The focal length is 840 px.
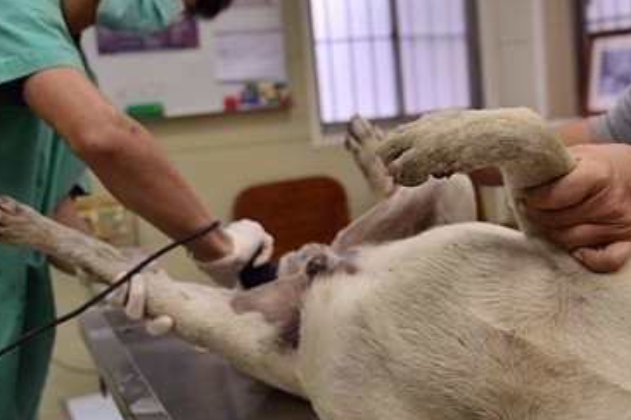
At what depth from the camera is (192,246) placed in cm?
168

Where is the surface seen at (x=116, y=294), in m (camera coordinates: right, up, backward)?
(-0.37, -0.16, -1.58)

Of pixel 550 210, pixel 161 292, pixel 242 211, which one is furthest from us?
pixel 242 211

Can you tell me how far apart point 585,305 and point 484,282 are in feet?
0.46

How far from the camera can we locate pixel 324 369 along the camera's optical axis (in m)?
1.34

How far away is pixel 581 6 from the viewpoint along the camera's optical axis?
4.69 m

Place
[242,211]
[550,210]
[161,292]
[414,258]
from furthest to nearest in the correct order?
1. [242,211]
2. [161,292]
3. [414,258]
4. [550,210]

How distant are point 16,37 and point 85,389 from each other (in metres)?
3.16

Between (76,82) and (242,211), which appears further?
(242,211)

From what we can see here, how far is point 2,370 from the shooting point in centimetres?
164

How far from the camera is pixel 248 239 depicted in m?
1.84

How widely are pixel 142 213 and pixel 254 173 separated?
9.83ft

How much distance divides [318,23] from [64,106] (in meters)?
3.57

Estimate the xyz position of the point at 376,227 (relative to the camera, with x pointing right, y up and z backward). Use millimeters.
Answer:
(120, -34, -1648)

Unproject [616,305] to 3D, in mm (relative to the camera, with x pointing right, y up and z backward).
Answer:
(402, -127, -1099)

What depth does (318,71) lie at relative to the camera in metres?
4.80

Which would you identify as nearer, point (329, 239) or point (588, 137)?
point (588, 137)

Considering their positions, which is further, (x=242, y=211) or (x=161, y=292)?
(x=242, y=211)

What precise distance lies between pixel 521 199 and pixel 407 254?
23cm

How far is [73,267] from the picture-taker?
1612mm

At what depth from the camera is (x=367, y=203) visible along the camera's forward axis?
4.88 meters

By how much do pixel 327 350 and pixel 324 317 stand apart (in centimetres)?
6

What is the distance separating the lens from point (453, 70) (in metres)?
5.19
